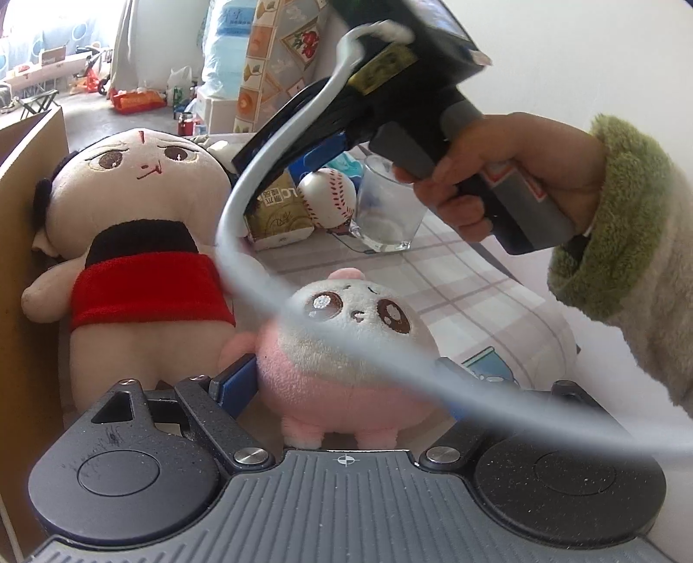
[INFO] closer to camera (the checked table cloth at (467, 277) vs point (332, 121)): point (332, 121)
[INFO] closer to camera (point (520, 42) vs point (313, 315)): point (313, 315)
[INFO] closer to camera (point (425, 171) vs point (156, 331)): point (156, 331)
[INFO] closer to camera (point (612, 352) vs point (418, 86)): point (418, 86)
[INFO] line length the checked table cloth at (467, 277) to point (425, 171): 18.7 cm
